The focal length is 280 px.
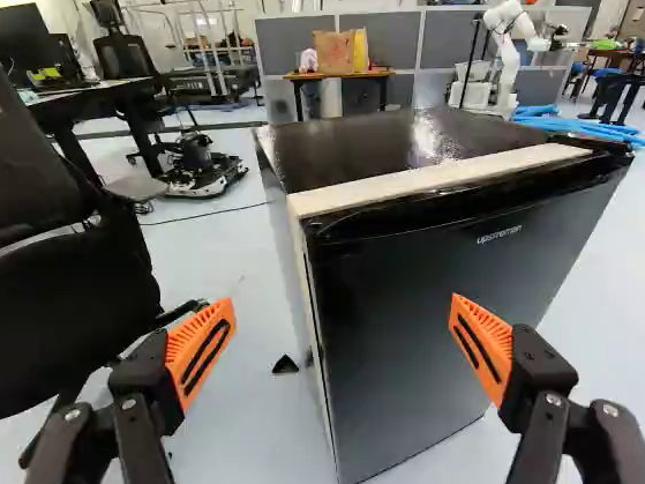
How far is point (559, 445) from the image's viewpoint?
3.28 inches

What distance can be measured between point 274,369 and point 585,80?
5.917 m

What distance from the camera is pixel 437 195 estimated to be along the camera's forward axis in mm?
280

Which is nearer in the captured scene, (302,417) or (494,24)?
(302,417)

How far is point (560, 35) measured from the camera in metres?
2.042

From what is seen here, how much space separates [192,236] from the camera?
1.731 meters

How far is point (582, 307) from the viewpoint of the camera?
1065 millimetres

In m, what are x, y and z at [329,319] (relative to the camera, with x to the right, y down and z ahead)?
(0.008, 0.088, 0.310)

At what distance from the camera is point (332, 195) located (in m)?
0.291

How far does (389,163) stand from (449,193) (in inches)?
4.01

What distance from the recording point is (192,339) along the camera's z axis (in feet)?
0.459

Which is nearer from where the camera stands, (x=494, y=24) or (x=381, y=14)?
(x=494, y=24)

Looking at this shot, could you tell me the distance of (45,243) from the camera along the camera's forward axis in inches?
29.13

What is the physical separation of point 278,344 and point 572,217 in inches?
37.91

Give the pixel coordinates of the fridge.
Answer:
(447,302)

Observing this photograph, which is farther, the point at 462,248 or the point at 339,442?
the point at 339,442

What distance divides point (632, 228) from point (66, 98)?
3209 millimetres

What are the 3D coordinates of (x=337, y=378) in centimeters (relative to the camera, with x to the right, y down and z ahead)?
(2.2, 19.2, 38.3)
